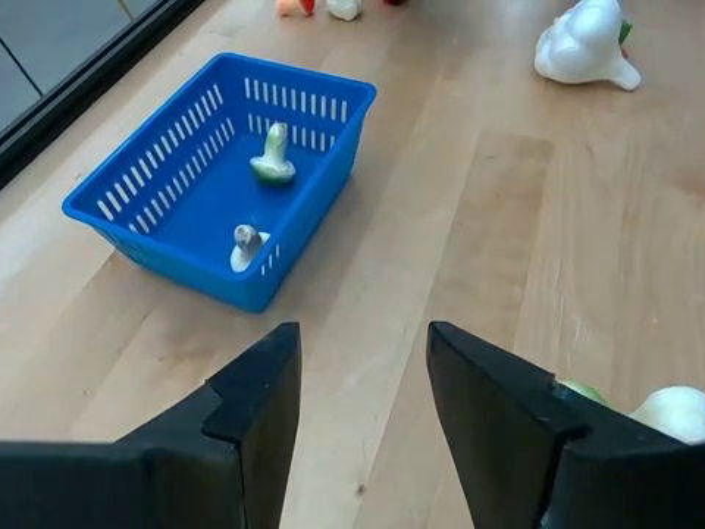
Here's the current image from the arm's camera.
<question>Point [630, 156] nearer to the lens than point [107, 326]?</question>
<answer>No.</answer>
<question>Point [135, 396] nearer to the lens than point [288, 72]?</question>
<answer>Yes.</answer>
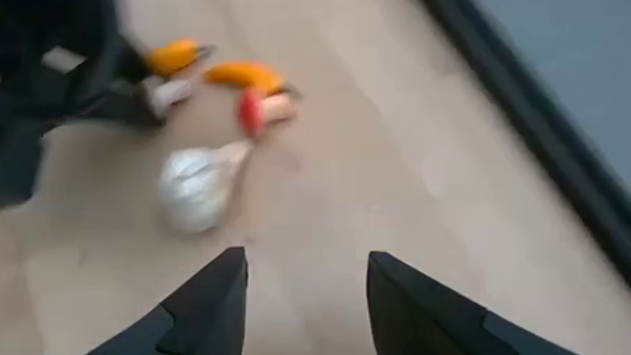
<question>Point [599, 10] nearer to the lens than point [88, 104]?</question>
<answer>No.</answer>
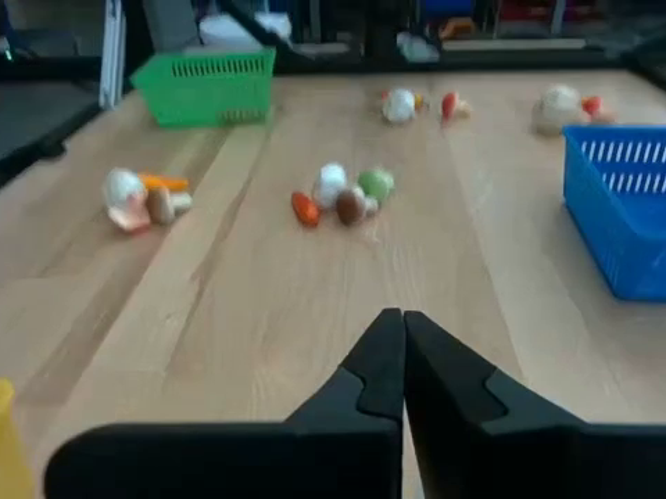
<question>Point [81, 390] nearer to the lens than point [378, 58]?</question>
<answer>Yes.</answer>
